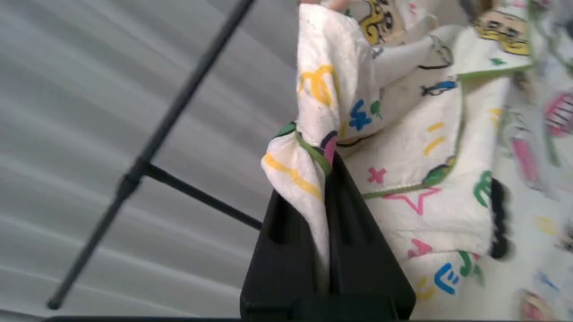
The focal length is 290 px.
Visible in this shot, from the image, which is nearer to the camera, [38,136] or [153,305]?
[38,136]

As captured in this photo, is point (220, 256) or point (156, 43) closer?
point (156, 43)

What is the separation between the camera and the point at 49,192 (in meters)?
1.07

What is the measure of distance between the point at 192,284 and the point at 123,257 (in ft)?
1.12

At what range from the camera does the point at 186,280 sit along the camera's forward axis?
4.411ft

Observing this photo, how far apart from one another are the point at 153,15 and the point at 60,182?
70.0cm

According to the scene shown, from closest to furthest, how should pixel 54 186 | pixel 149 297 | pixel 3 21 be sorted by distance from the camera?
pixel 3 21 → pixel 54 186 → pixel 149 297

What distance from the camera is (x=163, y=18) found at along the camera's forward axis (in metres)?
1.02

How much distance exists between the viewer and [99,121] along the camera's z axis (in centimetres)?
105.6

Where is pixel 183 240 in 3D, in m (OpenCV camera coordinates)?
(-0.459, 0.343, 1.296)

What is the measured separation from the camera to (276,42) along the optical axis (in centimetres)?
116.9

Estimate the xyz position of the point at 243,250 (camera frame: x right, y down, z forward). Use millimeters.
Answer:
(-204, 430, 1429)

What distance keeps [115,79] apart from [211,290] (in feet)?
3.38

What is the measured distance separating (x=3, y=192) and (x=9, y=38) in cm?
52.9

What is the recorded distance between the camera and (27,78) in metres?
0.94

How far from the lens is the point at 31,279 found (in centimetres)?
112.0

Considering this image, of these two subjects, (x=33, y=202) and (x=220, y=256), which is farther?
(x=220, y=256)

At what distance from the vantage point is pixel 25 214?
3.457 ft

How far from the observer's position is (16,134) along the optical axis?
0.98 metres

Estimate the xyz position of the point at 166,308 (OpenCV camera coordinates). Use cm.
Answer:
(-55.2, 67.2, 134.0)

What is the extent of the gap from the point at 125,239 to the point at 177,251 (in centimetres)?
22.3

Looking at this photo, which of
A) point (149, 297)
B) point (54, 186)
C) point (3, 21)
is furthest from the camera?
point (149, 297)

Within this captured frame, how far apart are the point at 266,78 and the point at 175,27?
15.26 inches
